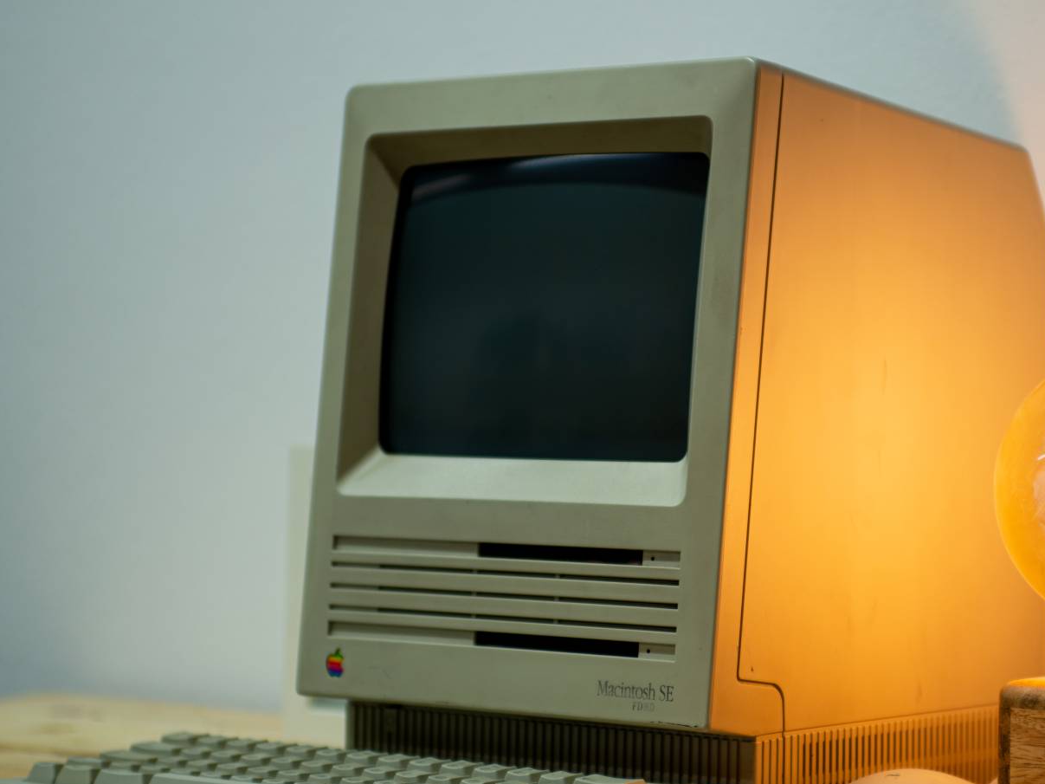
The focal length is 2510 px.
Give me the width of the dark screen glass, please. Tell me briefly. The true width of the dark screen glass is 0.18 m.
From the camera, how far is the dark screen glass? Tell me briefly. The dark screen glass is at a depth of 1.22 m.
